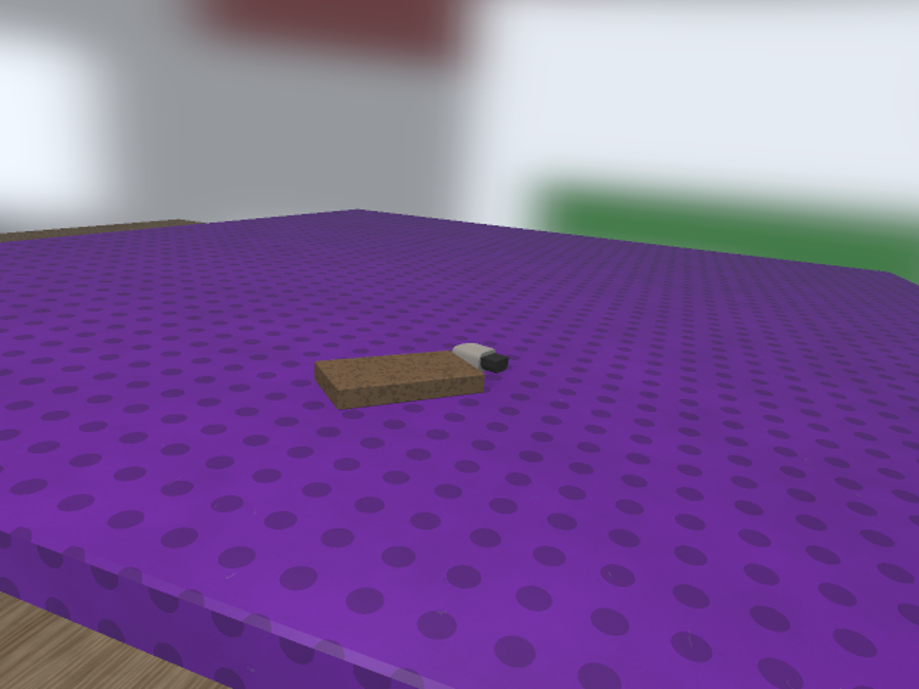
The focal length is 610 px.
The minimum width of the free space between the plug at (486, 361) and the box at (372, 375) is 5 millimeters.
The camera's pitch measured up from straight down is 73 degrees.
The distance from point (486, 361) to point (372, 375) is 80 millimeters.
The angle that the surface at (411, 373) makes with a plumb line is 89 degrees.
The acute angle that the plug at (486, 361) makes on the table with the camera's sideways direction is 38 degrees.
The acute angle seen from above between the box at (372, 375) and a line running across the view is 28 degrees.
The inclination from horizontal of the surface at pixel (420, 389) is 90 degrees.
